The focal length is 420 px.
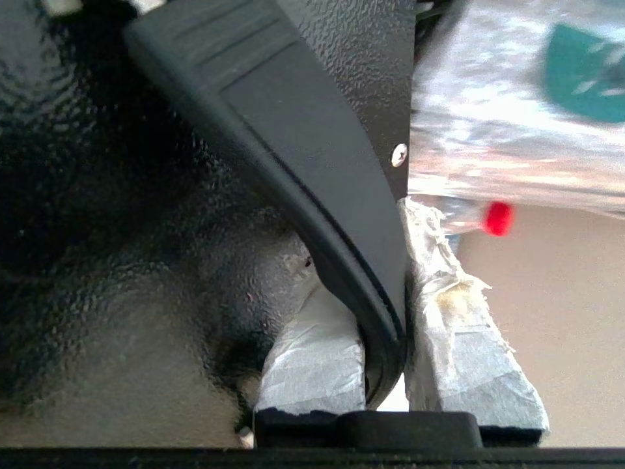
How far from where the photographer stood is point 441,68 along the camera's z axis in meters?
0.285

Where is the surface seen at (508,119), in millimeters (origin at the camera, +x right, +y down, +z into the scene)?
(143, -84, 296)

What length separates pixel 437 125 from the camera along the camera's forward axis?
304 millimetres

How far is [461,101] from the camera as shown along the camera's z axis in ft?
0.963

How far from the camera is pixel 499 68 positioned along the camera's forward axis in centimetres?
28.2

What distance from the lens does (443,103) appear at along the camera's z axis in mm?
294

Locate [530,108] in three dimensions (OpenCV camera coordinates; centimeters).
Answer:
(15.6, -9.0, 28.9)

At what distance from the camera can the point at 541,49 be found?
26.9cm

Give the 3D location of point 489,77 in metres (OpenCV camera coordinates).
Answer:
(0.125, -0.110, 0.285)

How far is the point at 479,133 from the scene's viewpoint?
12.06 inches

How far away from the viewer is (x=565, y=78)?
27.2 centimetres

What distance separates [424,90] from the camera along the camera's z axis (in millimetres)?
291
